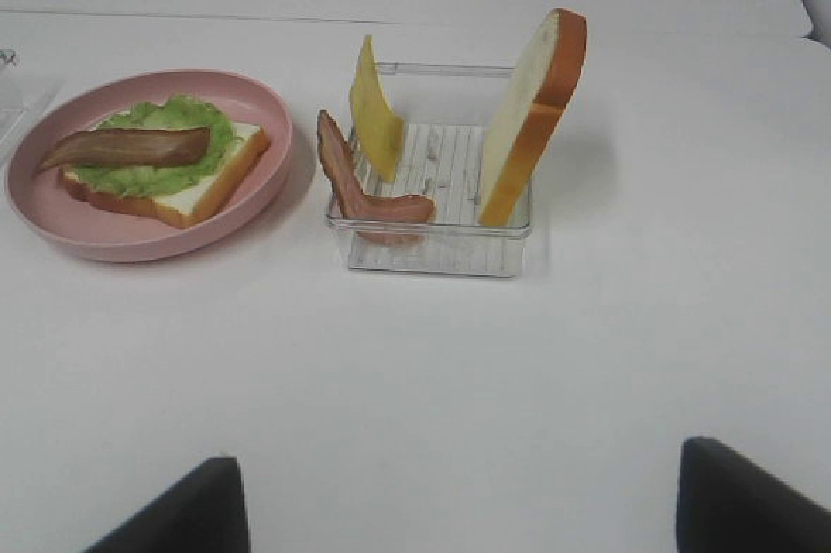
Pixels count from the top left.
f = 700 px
Q: How far forward until the jaws are level with the bread slice at (x=534, y=113)?
A: 13.6 in.
Q: From the jaws, how far left or right is the bread slice at (x=534, y=113)?
A: 2.3 in to the right.
Q: To point directly at the bread slice at (x=534, y=113), which way does the arm need to shift in the wrist camera view, upward or downward?
A: Up.
